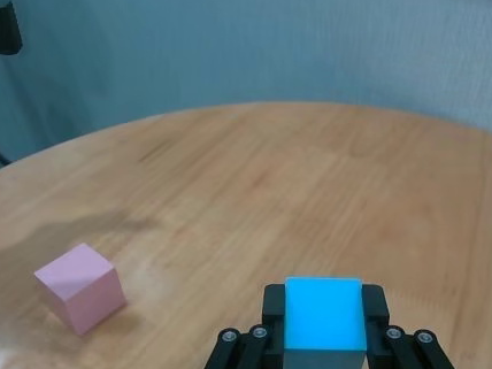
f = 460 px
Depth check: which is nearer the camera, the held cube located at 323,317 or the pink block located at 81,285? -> The held cube
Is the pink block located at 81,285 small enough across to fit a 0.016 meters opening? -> No
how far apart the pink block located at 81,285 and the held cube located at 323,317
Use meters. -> Approx. 0.143 meters
